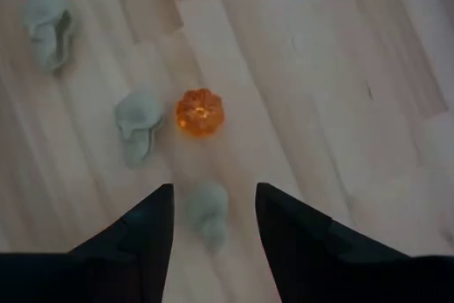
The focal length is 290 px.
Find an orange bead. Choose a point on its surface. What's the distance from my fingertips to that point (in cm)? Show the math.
Where the fingertips would meet: at (215, 196), depth ≈ 10.9 cm
Orange bead: at (200, 112), depth ≈ 13.1 cm
Ahead = object depth - fingertip depth = 13.1 - 10.9 = 2.2 cm
Right of the fingertips ≈ -0.5 cm
Down from the fingertips ≈ -3.5 cm
Distance = √(ahead² + right² + down²) = √(2.2² + (-0.5)² + (-3.5)²) = 4.2 cm
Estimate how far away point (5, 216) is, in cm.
13.4
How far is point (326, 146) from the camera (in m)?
0.146
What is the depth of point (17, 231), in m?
0.135
